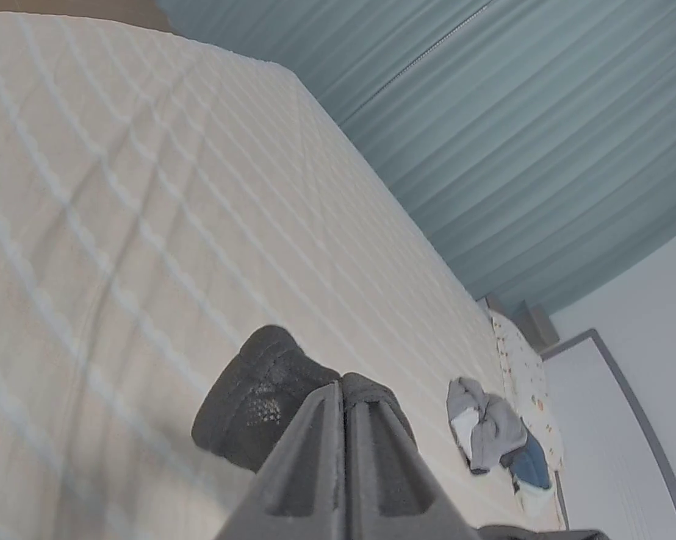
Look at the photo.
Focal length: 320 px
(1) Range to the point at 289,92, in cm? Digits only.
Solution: 101.7
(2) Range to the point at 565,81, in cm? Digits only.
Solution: 115.4
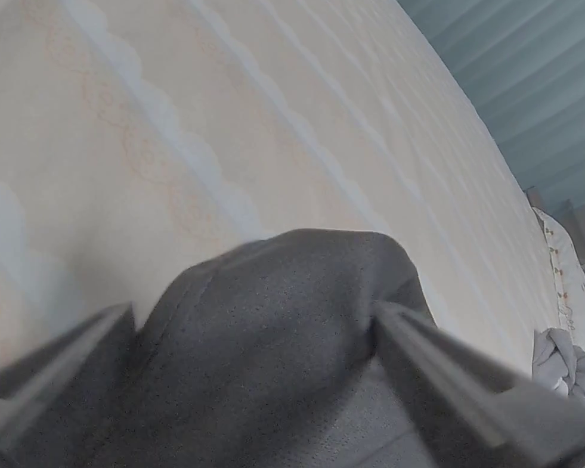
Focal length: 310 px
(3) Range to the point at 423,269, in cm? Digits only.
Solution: 22.8
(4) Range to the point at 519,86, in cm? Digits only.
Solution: 106.9
